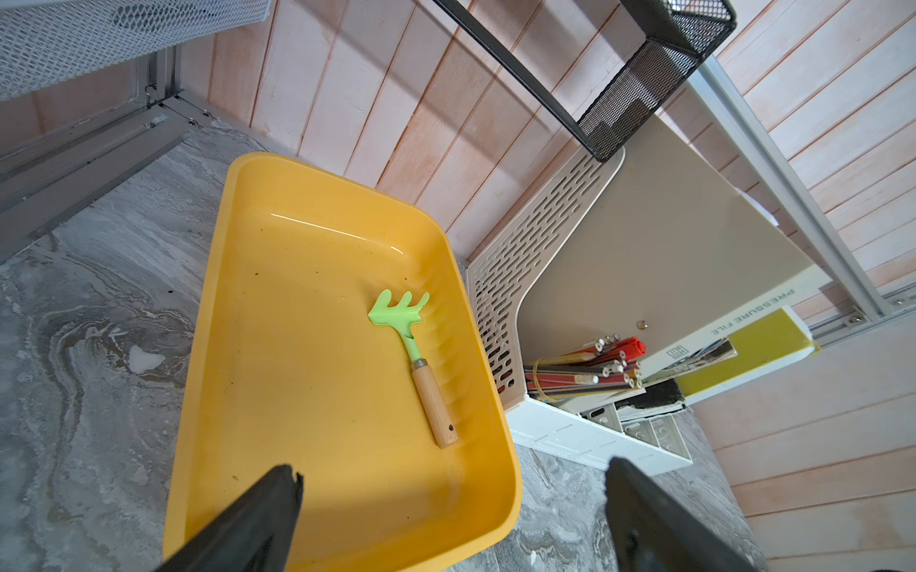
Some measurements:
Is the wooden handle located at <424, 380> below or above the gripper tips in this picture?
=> above
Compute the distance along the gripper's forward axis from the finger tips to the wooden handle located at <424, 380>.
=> 205 mm
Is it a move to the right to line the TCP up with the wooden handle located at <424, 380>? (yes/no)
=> no
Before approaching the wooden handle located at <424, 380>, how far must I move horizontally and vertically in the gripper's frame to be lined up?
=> 27 mm to the left, 145 mm down
